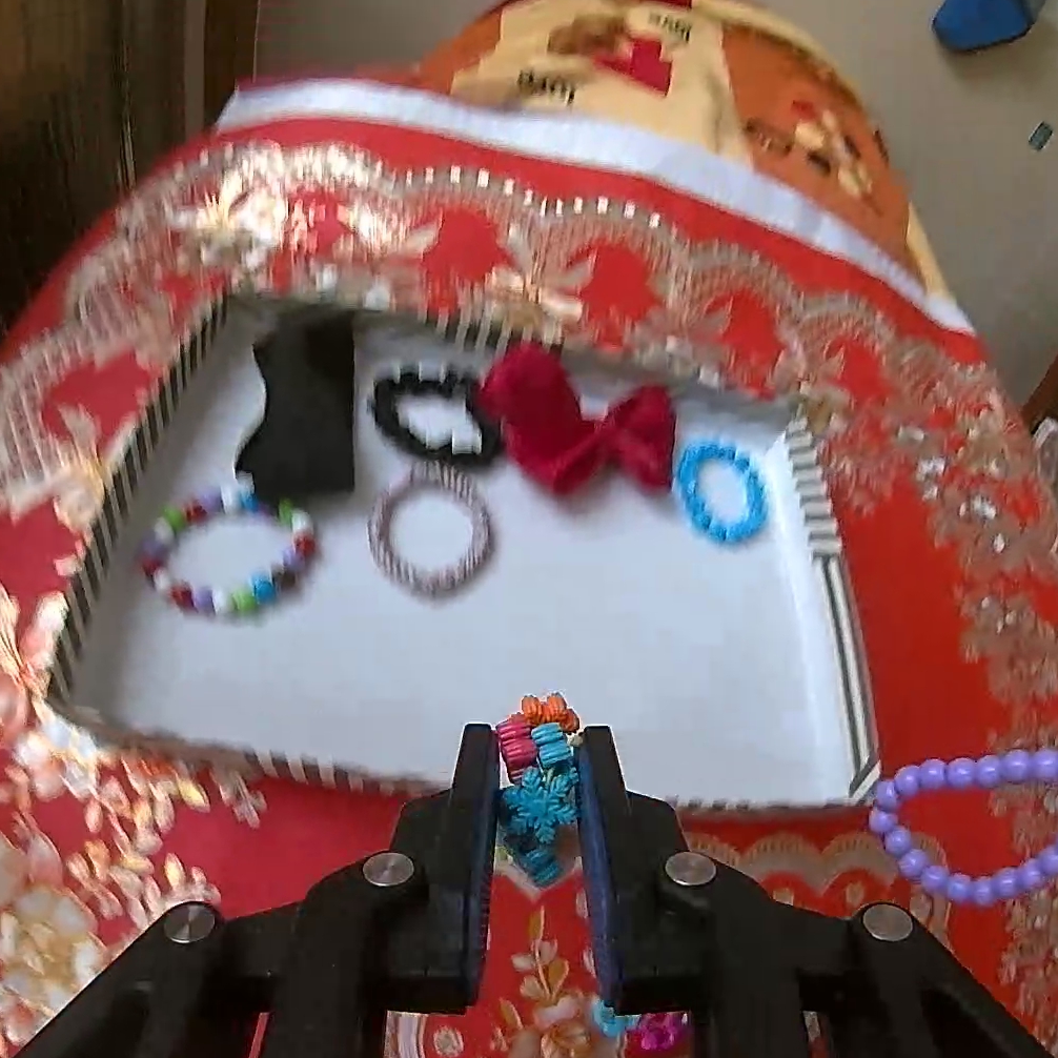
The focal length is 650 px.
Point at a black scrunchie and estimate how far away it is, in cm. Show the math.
Position in the image: (409, 383)
Edges: (373, 416), (489, 419)
Apparent size = √((489 − 373)² + (419 − 416)²) = 116 px
Actual size ≈ 5.6 cm
Distance = focal length × actual size ÷ apparent size = 650 × 5.6 ÷ 116 = 31.4 cm
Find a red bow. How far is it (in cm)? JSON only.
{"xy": [531, 398], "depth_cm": 29.9}
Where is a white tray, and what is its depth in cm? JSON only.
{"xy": [718, 663], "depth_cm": 29.4}
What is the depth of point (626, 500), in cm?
32.3
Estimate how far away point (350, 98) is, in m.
0.376
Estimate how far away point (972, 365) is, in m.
0.491
